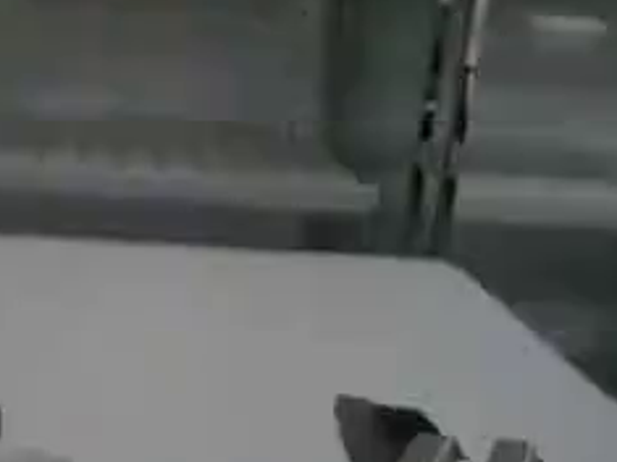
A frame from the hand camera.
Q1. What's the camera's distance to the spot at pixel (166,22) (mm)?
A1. 1496 mm

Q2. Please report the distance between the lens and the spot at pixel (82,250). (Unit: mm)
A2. 649 mm

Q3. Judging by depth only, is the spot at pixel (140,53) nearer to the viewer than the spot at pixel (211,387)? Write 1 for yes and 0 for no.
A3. 0

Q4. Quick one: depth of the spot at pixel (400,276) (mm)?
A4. 687 mm

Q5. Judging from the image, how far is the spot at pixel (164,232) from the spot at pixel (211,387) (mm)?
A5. 1123 mm

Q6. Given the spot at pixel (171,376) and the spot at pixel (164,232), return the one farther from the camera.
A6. The spot at pixel (164,232)

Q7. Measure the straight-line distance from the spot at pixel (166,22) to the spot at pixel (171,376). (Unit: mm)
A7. 1137 mm

